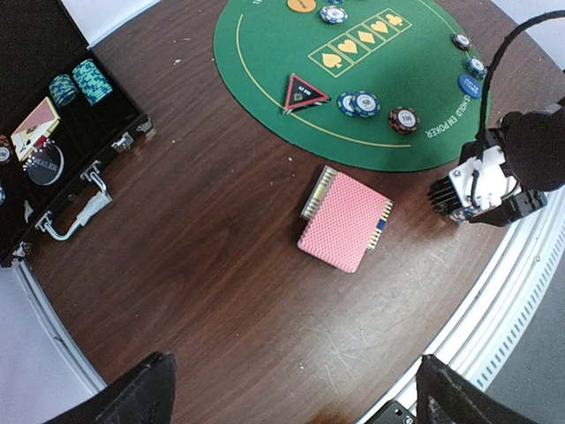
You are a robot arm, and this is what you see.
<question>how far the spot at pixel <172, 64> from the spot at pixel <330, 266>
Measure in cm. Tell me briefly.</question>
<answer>Approximately 36.7 cm.</answer>
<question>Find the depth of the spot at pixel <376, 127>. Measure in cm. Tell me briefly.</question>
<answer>Estimated at 37.5 cm.</answer>
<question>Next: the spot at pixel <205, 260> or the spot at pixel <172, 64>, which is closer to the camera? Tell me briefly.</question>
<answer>That's the spot at pixel <205, 260>.</answer>
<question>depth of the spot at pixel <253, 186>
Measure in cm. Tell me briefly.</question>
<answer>It's roughly 34.9 cm from the lens.</answer>
